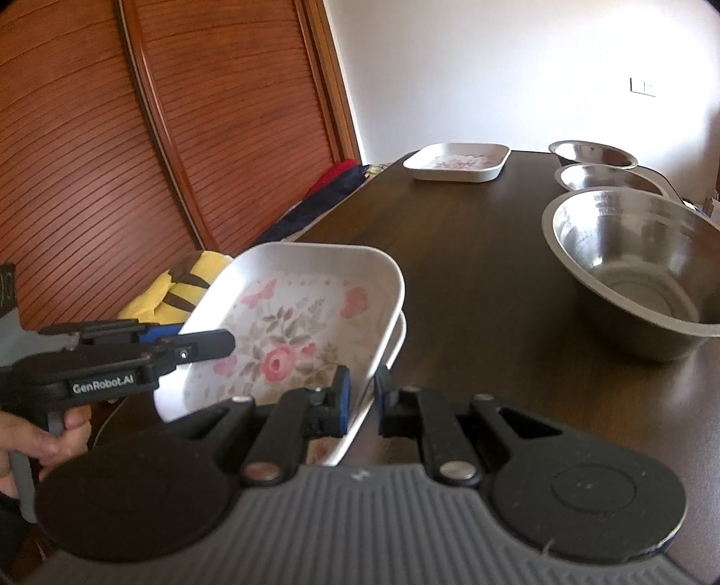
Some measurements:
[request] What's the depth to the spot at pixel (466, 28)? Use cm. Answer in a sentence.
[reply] The spot at pixel (466, 28) has a depth from the camera of 130 centimeters.
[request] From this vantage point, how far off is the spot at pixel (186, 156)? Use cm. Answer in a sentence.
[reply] The distance between the lens and the spot at pixel (186, 156) is 70 centimeters.
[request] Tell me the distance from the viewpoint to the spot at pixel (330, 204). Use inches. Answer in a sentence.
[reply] The spot at pixel (330, 204) sits 41 inches from the camera.
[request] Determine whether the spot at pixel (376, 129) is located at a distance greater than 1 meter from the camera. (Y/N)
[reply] Y
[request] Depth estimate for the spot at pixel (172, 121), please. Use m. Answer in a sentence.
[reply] Measured from the camera, the spot at pixel (172, 121) is 0.64 meters away.
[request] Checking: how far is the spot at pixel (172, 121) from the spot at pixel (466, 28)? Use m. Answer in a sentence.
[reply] As the crow flies, the spot at pixel (172, 121) to the spot at pixel (466, 28) is 1.57 meters.
